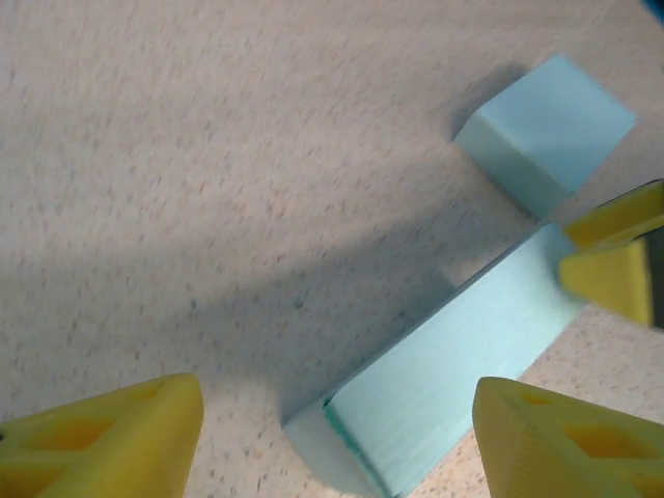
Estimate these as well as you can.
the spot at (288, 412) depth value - 23.2 cm
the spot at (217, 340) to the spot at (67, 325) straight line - 8.2 cm
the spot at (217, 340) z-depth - 24.0 cm
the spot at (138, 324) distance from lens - 23.3 cm
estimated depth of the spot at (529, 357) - 17.1 cm
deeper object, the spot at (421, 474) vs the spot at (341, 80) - the spot at (341, 80)
